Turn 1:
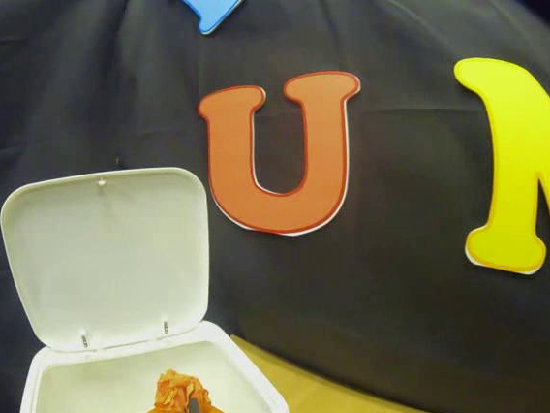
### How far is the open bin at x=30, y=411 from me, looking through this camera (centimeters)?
12.7

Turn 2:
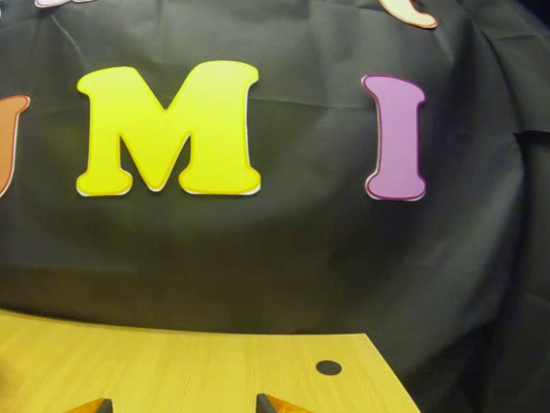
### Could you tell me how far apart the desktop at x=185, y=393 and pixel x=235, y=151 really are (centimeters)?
49.1

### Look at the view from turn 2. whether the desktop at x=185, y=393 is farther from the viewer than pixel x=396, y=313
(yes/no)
no

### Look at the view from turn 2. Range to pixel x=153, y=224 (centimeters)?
54.4

